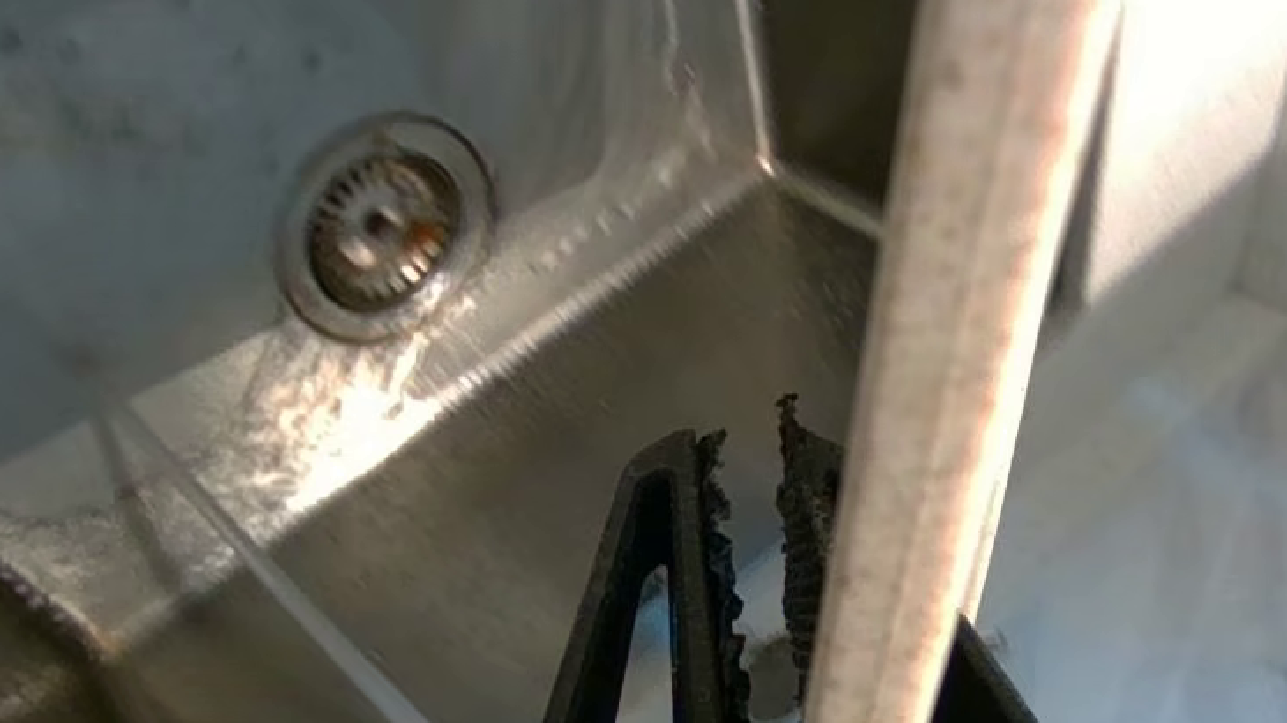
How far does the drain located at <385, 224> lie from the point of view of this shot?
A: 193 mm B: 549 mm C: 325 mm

B

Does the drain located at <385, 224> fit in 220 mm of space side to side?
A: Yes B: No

A

